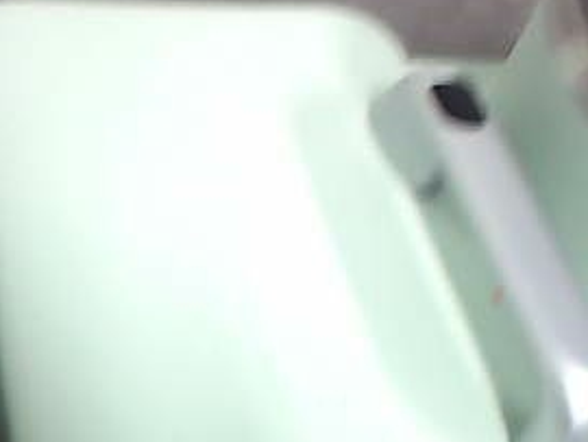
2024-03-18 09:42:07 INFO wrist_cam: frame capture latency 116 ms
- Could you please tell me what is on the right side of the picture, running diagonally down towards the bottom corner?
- It is a smooth, pale grey bar-like part with a dark spot near its upper end, though I can't be sure what it belongs to.
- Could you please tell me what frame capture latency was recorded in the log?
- The recorded frame capture latency was 116 ms.
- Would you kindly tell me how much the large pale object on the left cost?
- I'm sorry, but the photo doesn't show what it cost, so I can't tell.
- If I'm looking through this camera, how far away is the point located at (181, 347)?
- 0.274 metres.
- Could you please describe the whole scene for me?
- This is a blurry, brightly lit close-up dominated by a very pale, green-tinted surface with a rounded corner. Beside it on the right is a light grey bar-like part with a dark spot near its top, and a strip of brownish-grey background shows along the upper edge.
